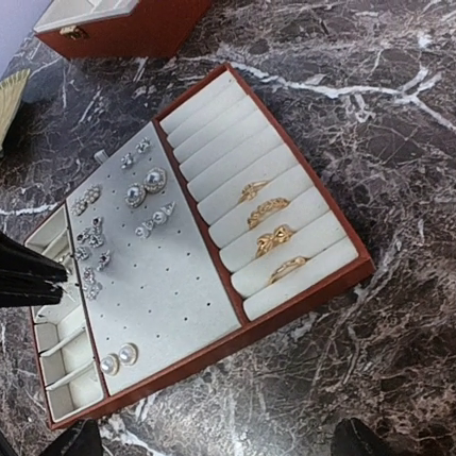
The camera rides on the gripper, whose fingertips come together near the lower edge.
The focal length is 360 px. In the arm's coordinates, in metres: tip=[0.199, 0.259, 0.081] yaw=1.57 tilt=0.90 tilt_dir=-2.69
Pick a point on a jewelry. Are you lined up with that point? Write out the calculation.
Jewelry: at (275, 204)
Where the gripper would land if lowered vertically: (295, 414)
Gap right in the picture ≈ 0.004 m
Gap up in the picture ≈ 0.094 m
Picture right, in the arm's axes = (cos(yaw), sin(yaw)) = (cos(1.57), sin(1.57)) = (0.001, 1.000)
Picture up, in the arm's axes = (-sin(yaw), cos(yaw)) = (-1.000, 0.001)
Move = gap right × picture right + gap up × picture up = 0.004 × (0.001, 1.000) + 0.094 × (-1.000, 0.001) = (-0.094, 0.004) m
Goal = tip + move = (0.199, 0.259) + (-0.094, 0.004) = (0.105, 0.263) m
Distance to move = √((-0.094)² + 0.004²) = 0.094 m
Lined up (within 0.02 m)? 0.094 ≥ 0.02, so no
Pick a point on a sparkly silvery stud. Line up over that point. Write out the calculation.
Sparkly silvery stud: at (155, 180)
Where the gripper would land if lowered vertically: (295, 414)
Gap right in the picture ≈ -0.064 m
Gap up in the picture ≈ 0.126 m
Picture right, in the arm's axes = (cos(yaw), sin(yaw)) = (cos(1.57), sin(1.57)) = (0.001, 1.000)
Picture up, in the arm's axes = (-sin(yaw), cos(yaw)) = (-1.000, 0.001)
Move = gap right × picture right + gap up × picture up = -0.064 × (0.001, 1.000) + 0.126 × (-1.000, 0.001) = (-0.126, -0.064) m
Goal = tip + move = (0.199, 0.259) + (-0.126, -0.064) = (0.073, 0.195) m
Distance to move = √((-0.126)² + (-0.064)²) = 0.141 m
Lined up to begin with (within 0.02 m)? 0.141 ≥ 0.02, so no
